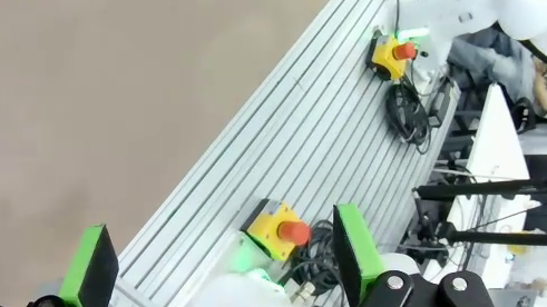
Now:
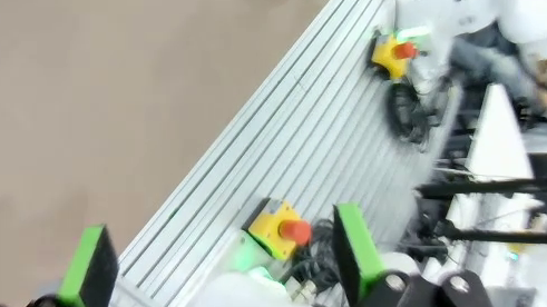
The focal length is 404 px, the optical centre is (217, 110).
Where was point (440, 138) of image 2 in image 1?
[440, 139]
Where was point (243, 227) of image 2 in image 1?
[242, 228]
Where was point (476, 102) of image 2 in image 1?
[475, 103]
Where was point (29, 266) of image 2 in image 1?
[27, 267]
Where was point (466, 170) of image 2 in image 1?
[467, 172]
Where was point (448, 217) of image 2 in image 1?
[449, 219]
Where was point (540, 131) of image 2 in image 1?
[539, 132]
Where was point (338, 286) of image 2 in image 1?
[337, 288]
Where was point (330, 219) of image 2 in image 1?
[329, 220]
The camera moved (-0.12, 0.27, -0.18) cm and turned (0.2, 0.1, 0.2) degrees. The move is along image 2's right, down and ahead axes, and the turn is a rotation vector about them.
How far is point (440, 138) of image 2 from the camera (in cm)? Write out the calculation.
Same point in image 1: (440, 139)
Lens distortion: too large to triangulate
Estimated depth ≈ 102.5 cm
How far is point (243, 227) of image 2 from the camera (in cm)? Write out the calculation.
Same point in image 1: (242, 228)
Lens distortion: small
Corrected for the turn = (242, 228) rotated by (-0.2, -0.1, -0.2) degrees = (242, 229)
Parallax in y = 229 - 227 = 2 px, too small to triangulate
Estimated depth ≈ 66.9 cm
